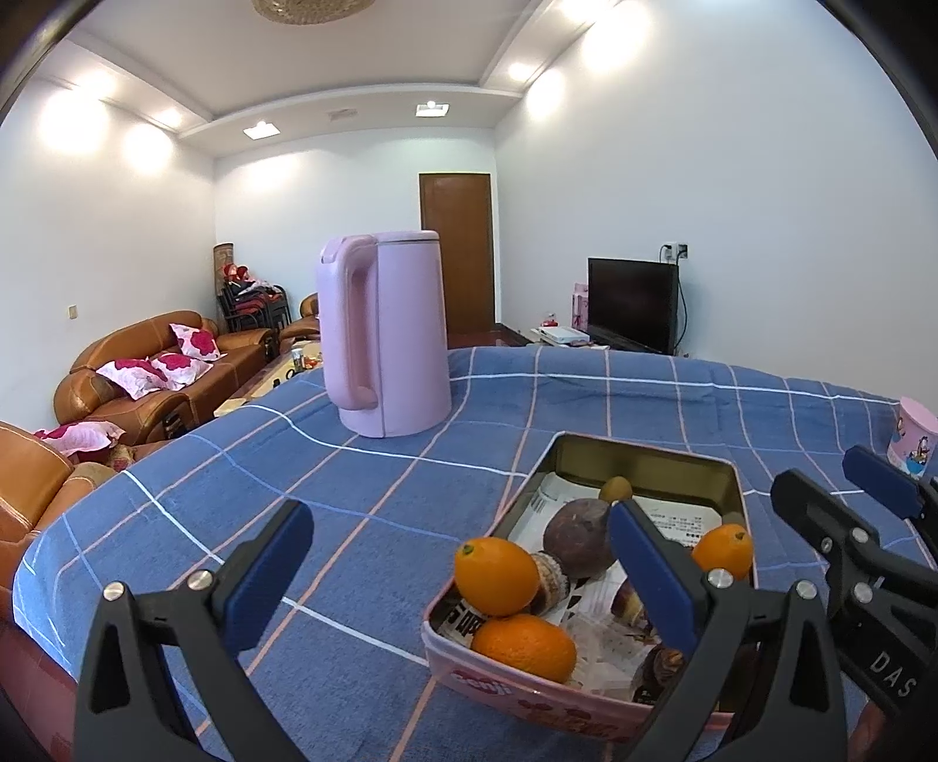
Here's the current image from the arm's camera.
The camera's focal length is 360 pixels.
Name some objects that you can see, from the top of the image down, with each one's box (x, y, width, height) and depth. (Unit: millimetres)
brown wooden door: [420, 174, 75, 160]; 3928 mm
pink electric kettle: [317, 231, 135, 207]; 346 mm
black television: [587, 258, 92, 97]; 1671 mm
black chair: [265, 285, 28, 48]; 3595 mm
brown leather sofa: [279, 293, 41, 60]; 3153 mm
pink and white pillow: [170, 324, 52, 38]; 2248 mm
pink and white pillow: [151, 352, 61, 39]; 1805 mm
pink rectangular tin box: [422, 433, 326, 309]; 239 mm
small green fruit: [599, 476, 34, 28]; 236 mm
dark purple round fruit: [543, 498, 73, 82]; 179 mm
orange fruit: [692, 524, 62, 57]; 128 mm
orange fruit: [455, 537, 85, 80]; 133 mm
orange fruit: [471, 614, 106, 69]; 117 mm

